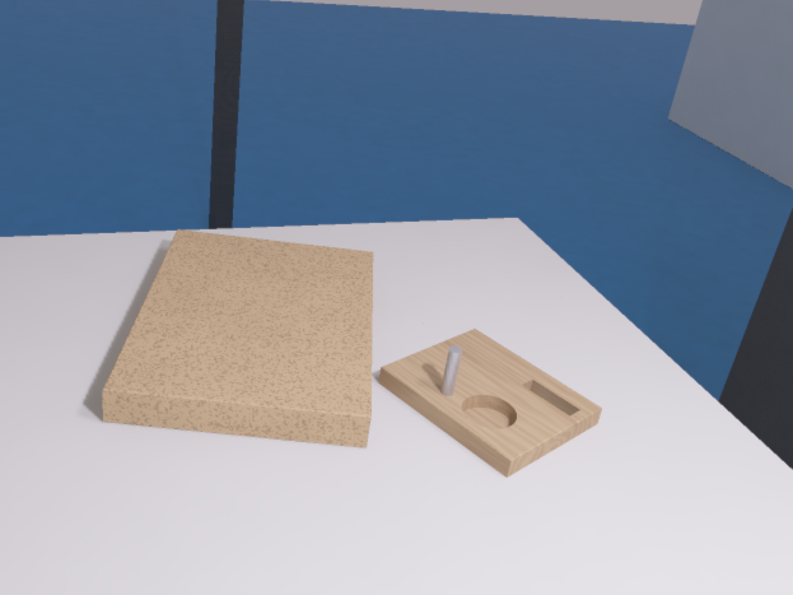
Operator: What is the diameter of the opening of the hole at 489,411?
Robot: ~3.3 cm.
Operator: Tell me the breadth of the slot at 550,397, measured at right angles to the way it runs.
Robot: ~1.1 cm.
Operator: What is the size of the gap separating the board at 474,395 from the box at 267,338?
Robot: ~0.7 cm.
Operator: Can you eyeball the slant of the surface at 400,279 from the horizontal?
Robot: ~0°.
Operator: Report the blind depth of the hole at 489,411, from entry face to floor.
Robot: ~1.0 cm.
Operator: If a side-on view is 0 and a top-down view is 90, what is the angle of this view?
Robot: ~29°.
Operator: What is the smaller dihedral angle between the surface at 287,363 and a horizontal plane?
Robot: ~0°.
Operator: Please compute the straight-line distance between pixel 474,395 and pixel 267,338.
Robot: ~13.1 cm.
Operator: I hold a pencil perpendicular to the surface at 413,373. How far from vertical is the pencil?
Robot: ~0°.
